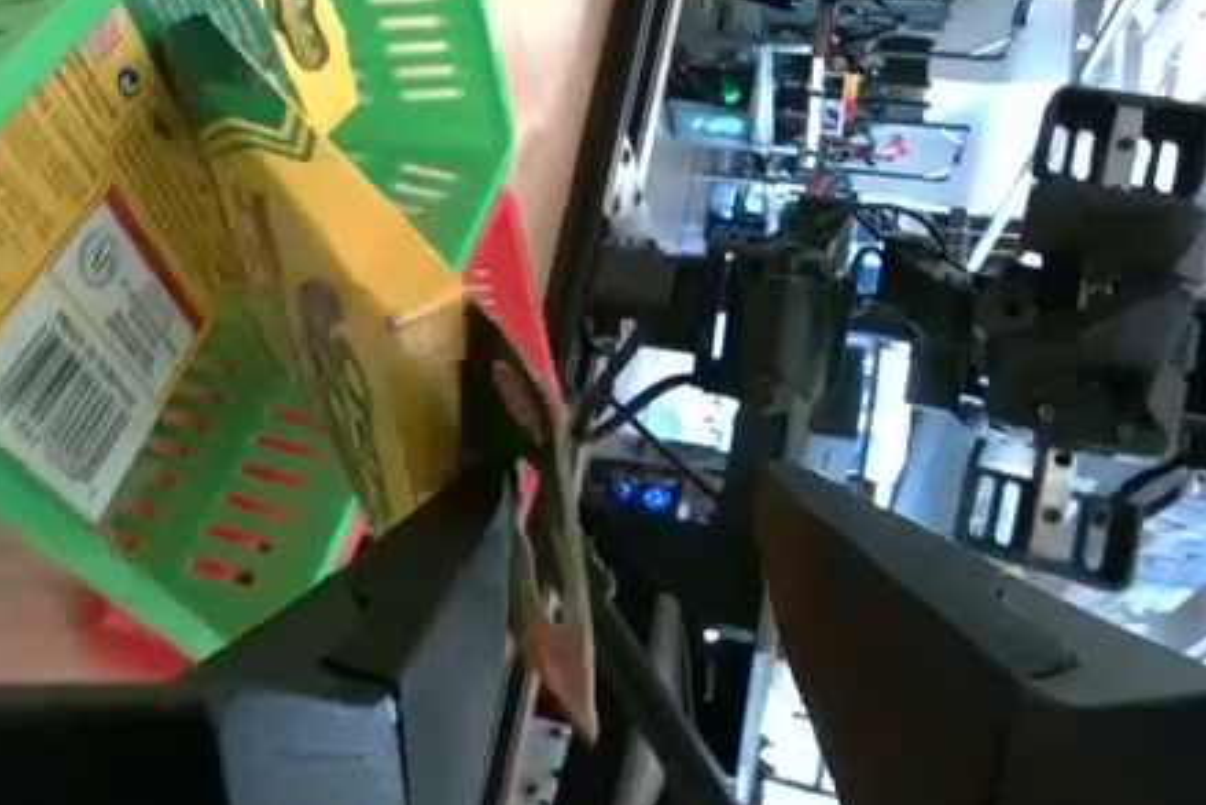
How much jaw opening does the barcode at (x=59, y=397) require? 1.7 cm wide.
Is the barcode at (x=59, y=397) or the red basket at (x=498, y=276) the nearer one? Pretty sure it's the barcode.
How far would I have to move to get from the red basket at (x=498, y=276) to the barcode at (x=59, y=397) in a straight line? Just about 14.3 cm.
